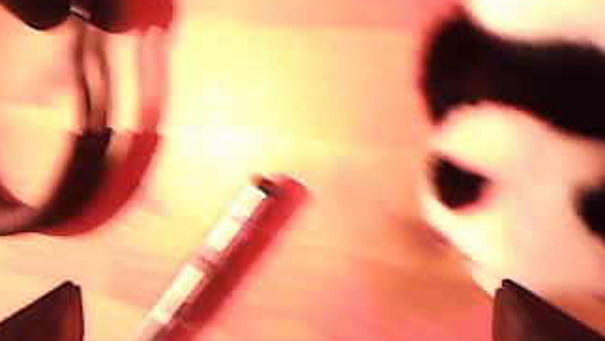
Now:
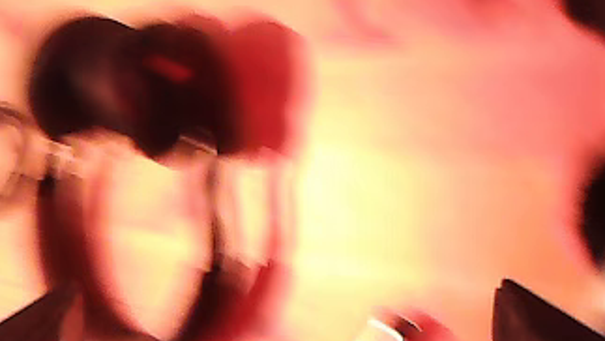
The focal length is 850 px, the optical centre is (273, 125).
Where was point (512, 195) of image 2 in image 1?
[367, 60]
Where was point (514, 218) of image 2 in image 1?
[368, 82]
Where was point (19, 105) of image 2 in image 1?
out of view
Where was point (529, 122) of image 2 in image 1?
out of view
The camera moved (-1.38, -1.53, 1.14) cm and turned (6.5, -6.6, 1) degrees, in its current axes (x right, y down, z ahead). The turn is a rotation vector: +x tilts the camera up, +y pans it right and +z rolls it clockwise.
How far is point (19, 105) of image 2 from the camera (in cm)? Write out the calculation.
In image 1: out of view, so can't triangulate
Estimated depth ≈ 56.5 cm
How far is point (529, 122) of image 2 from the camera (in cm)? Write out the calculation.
In image 1: out of view, so can't triangulate
Estimated depth ≈ 32.6 cm
